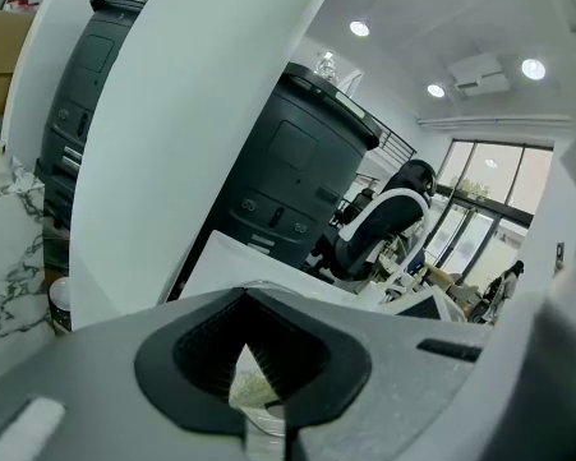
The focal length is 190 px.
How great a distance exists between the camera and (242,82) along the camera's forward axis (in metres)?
0.186

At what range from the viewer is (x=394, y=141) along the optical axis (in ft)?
18.095

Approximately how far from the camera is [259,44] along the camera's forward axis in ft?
0.545

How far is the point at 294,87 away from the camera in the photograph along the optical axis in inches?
20.61

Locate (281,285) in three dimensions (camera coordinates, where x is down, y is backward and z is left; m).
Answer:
(0.136, -0.480, 0.013)

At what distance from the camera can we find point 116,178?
20.6 centimetres

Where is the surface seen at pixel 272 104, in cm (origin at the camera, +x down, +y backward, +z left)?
(-40.2, -53.3, 3.5)

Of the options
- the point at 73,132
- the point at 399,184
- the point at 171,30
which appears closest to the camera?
the point at 171,30

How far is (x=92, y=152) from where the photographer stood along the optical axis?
17.8cm

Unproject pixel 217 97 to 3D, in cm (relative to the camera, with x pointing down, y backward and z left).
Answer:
(-16.2, -18.9, 8.1)

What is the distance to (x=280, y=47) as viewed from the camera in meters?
0.173

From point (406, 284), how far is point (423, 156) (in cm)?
620.6

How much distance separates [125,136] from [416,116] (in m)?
7.293

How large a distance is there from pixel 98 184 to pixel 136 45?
21.8cm

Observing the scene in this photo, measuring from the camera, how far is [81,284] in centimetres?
27.2

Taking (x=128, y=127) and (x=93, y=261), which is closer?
(x=128, y=127)

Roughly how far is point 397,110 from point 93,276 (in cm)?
700.2

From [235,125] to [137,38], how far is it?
19.5 cm

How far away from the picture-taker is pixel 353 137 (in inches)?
26.62

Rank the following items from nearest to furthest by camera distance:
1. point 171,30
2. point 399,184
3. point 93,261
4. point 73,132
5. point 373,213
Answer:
1. point 171,30
2. point 93,261
3. point 73,132
4. point 399,184
5. point 373,213

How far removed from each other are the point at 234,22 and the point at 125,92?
0.576 feet

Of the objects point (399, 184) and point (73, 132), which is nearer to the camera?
point (73, 132)

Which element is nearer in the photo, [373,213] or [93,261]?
[93,261]
